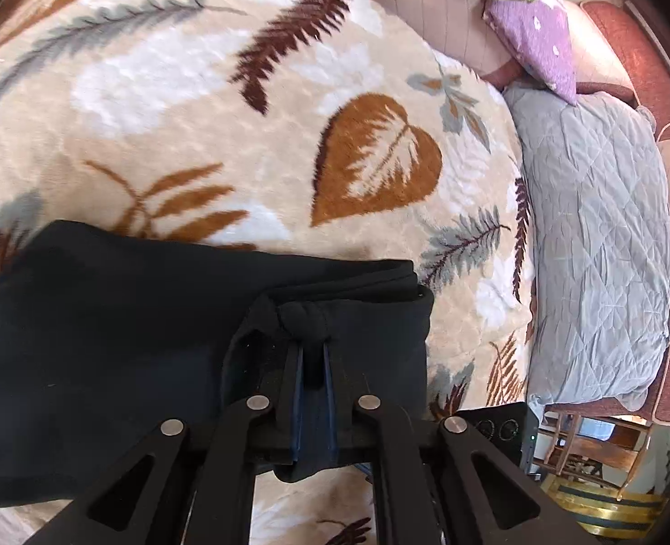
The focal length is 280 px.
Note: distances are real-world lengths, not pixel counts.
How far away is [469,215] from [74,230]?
0.333 m

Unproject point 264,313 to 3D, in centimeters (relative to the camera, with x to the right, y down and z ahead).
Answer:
(-3.4, 2.0, 13.2)

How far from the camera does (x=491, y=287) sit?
0.298m

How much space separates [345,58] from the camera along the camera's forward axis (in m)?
0.203

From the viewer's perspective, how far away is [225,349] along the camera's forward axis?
129mm

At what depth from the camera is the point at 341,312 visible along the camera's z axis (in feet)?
0.430

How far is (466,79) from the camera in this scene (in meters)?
0.327

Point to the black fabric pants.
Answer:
(97, 339)

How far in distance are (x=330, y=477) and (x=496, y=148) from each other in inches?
17.87

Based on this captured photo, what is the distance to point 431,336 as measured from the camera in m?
0.238

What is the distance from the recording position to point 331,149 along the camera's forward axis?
188 millimetres

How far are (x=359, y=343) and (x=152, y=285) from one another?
0.105 meters

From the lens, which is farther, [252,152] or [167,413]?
[252,152]

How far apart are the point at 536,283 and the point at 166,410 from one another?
521 mm

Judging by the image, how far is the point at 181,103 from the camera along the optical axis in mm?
132

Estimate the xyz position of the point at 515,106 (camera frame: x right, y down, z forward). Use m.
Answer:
(0.337, -0.298, 0.364)

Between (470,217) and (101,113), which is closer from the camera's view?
(101,113)

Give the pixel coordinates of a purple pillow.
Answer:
(539, 44)

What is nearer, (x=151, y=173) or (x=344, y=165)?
(x=151, y=173)
